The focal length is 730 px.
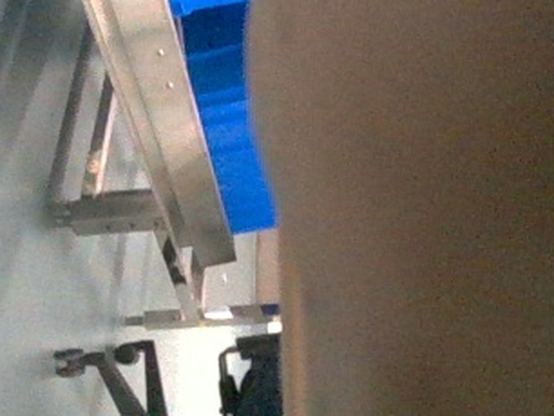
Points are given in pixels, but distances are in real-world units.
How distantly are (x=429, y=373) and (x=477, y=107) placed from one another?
22 millimetres

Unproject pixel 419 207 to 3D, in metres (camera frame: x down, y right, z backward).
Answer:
(0.000, 0.010, -0.054)

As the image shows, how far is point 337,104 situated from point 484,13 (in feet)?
0.041

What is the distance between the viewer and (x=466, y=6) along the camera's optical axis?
0.049 m

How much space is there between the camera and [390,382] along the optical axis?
2.41 inches

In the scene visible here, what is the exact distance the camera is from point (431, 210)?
2.10 inches

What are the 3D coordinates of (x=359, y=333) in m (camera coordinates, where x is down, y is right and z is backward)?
(0.011, 0.007, -0.062)

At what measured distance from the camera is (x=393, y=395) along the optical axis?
0.061m

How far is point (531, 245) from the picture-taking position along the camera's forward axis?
5.1 cm

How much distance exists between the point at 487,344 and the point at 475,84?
2.0cm

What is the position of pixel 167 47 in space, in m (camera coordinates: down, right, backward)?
(-0.190, -0.129, -0.862)

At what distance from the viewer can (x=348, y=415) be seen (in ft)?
0.217

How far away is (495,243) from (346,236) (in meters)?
0.012

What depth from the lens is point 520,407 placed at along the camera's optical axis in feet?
0.187

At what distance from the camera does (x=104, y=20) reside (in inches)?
32.39

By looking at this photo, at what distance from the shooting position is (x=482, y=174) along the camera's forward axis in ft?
0.167
